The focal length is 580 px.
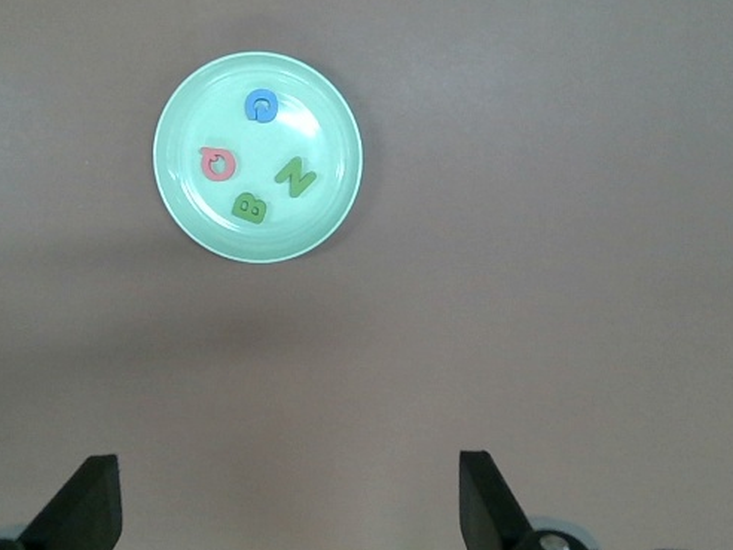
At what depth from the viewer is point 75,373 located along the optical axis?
1.956 ft

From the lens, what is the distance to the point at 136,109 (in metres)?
0.543

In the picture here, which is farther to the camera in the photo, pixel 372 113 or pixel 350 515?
pixel 350 515

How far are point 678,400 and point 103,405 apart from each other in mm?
617

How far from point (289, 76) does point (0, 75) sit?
0.283 m

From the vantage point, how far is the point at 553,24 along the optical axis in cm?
55.0

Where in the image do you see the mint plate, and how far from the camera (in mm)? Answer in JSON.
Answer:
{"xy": [183, 192], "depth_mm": 549}

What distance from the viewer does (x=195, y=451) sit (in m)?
0.621

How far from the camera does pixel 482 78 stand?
1.826 ft

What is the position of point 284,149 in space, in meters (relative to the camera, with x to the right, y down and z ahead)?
(-0.081, -0.123, 0.556)

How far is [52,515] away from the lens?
116 mm

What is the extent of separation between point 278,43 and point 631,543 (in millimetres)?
661

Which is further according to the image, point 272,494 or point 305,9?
point 272,494

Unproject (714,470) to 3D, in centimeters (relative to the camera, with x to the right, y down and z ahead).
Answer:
(37.9, 21.3, 66.0)

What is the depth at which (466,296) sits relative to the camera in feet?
1.974

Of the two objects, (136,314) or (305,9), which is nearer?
(305,9)

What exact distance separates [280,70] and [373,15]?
10.4 centimetres

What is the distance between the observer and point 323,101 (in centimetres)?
54.4
